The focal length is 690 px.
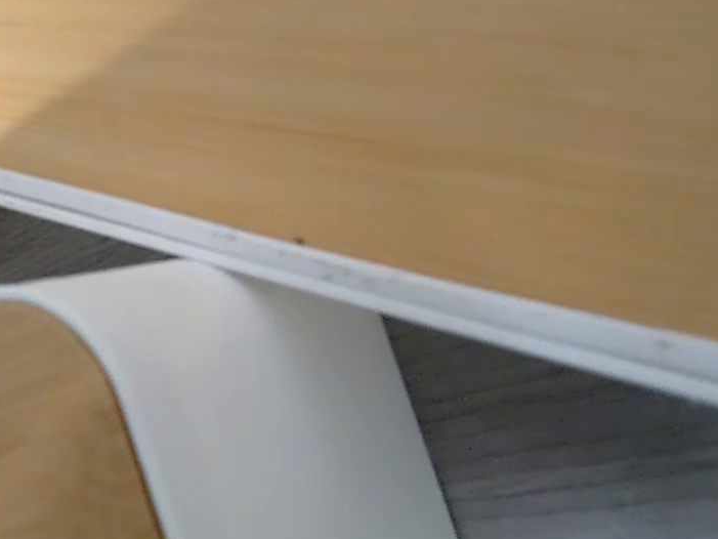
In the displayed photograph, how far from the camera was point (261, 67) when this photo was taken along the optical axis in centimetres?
9.0

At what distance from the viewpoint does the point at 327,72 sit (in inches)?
3.48

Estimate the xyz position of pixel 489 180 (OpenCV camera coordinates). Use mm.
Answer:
(13, -9, 85)

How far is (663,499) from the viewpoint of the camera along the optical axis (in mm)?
141

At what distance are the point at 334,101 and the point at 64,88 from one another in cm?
4.2

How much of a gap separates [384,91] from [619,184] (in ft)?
0.083

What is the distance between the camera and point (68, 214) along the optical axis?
0.100 m

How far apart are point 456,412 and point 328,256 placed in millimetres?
67

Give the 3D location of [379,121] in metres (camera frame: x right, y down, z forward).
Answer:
(0.001, -0.016, 0.088)

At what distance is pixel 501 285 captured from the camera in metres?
0.086

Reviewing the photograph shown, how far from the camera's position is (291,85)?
0.089 m

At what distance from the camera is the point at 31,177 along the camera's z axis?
100 mm

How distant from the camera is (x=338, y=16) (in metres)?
0.087

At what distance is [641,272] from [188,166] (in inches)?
2.06

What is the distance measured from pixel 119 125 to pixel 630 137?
6.1 cm

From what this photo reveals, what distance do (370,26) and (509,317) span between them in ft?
0.114

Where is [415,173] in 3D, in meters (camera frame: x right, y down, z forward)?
(0.005, -0.010, 0.087)

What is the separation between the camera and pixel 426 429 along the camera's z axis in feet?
0.492
